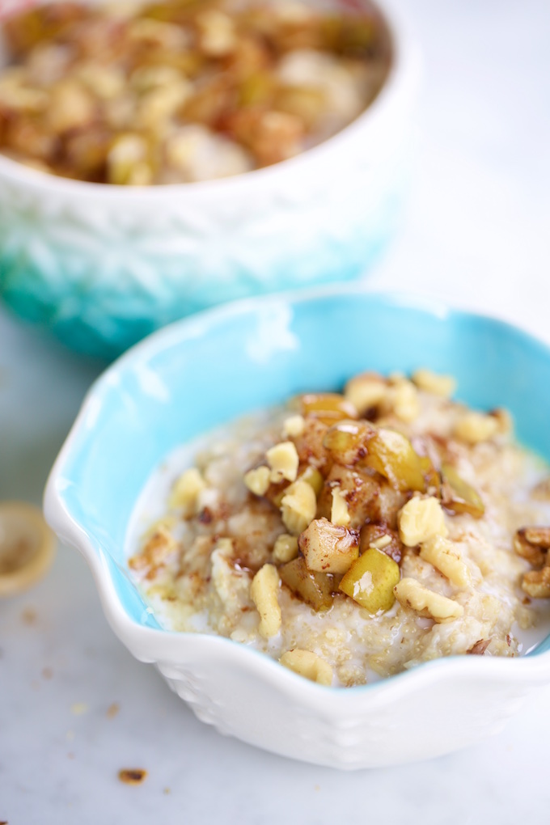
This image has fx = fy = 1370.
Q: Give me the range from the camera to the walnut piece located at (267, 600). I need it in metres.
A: 0.337
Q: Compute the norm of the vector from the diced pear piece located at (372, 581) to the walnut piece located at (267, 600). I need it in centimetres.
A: 2.6
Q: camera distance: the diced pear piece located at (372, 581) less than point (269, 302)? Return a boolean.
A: True
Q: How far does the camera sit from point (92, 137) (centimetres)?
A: 42.2
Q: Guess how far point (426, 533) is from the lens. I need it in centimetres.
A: 34.3
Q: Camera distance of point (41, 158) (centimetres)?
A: 42.6
